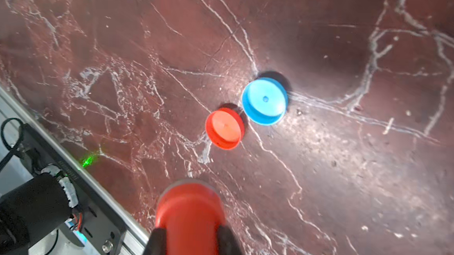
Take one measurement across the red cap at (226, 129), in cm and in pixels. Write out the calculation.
Physical span: about 2.7 cm
Edge pixels: (213, 111), (238, 144)
Span in pixels = sqrt((238 - 213)^2 + (144 - 111)^2) = 41 px
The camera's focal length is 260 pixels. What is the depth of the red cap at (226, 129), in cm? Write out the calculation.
Depth = focal length * physical span / span in pixels = 260 * 2.7 / 41 = 17.1 cm
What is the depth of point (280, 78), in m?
0.15
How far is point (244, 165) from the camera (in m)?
0.19
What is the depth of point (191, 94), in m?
0.19
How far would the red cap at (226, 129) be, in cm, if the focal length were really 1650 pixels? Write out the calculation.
Depth = focal length * physical span / span in pixels = 1650 * 2.7 / 41 = 108.7 cm
